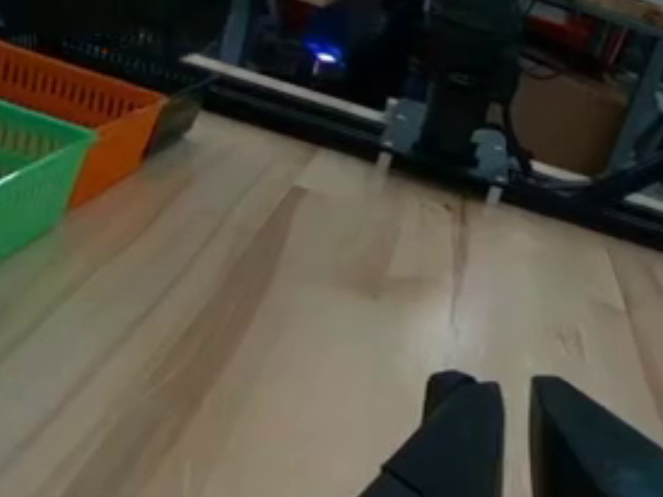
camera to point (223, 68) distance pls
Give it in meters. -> ~0.877 m
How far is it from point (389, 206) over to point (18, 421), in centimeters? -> ~39.5 cm
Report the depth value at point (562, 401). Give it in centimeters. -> ~9.1 cm
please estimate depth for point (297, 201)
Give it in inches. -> ~25.0 in
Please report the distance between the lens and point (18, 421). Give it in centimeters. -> ~34.1 cm
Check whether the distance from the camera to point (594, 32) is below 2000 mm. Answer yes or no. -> no
